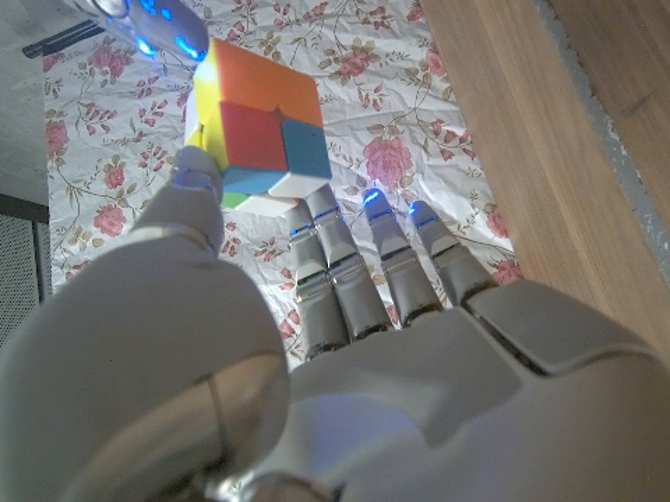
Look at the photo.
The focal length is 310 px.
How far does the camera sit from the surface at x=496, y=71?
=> The surface at x=496, y=71 is at a depth of 35.3 centimetres.
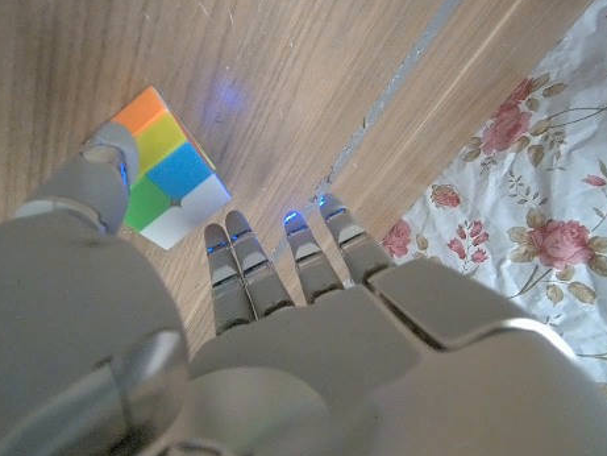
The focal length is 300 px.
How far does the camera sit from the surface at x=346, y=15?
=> The surface at x=346, y=15 is at a depth of 19.9 centimetres.
